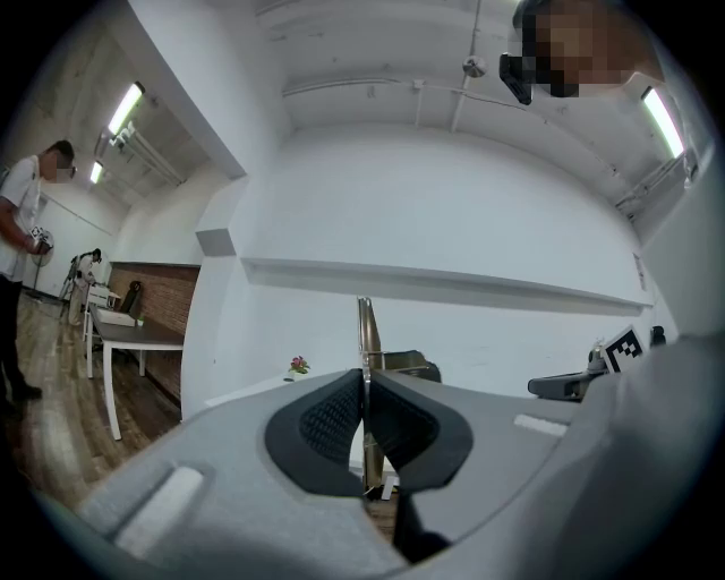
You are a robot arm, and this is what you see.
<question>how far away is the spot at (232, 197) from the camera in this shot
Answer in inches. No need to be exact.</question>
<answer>roughly 40 in</answer>
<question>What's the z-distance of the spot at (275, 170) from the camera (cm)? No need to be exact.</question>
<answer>roughly 130 cm</answer>
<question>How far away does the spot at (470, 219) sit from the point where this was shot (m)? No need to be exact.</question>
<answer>roughly 0.99 m</answer>
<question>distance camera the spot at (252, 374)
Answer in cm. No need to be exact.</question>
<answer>roughly 98 cm</answer>
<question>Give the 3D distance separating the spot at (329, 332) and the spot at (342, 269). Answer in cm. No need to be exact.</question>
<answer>roughly 41 cm</answer>
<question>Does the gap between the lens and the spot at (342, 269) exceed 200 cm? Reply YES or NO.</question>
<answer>NO</answer>
